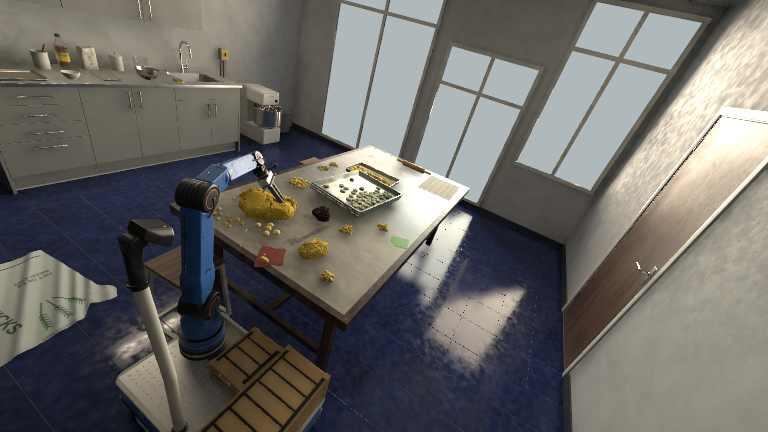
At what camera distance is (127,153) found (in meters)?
3.116

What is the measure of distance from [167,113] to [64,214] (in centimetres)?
139.0

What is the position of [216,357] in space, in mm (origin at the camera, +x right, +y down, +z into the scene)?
(-805, 680, 1441)

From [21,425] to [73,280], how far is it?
36.81 inches

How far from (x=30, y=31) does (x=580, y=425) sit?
5213 mm

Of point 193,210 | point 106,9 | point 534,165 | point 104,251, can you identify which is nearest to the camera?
point 193,210

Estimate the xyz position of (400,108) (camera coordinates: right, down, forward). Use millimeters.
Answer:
(257, -1672, 4661)

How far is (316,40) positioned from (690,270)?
5388 millimetres

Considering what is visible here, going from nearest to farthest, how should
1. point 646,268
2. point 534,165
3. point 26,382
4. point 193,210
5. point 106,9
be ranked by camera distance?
1. point 193,210
2. point 26,382
3. point 646,268
4. point 106,9
5. point 534,165

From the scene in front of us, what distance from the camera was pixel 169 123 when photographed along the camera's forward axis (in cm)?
333.8

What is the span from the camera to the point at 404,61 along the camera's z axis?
4.386m

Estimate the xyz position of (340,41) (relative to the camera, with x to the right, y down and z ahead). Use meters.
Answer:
(-0.690, -2.767, 4.752)

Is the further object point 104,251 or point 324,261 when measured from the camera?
point 104,251

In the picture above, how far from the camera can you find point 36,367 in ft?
5.112

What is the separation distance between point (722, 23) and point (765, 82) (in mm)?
1672

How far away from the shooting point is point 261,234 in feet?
5.636

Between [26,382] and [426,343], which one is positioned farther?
[426,343]

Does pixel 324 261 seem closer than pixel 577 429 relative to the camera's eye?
Yes

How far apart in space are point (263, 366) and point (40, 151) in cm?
288.0

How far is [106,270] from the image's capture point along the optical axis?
2141 mm

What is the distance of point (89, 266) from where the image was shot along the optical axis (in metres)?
2.134

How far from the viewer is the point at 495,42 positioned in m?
3.779

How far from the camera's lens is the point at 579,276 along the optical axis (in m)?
3.088
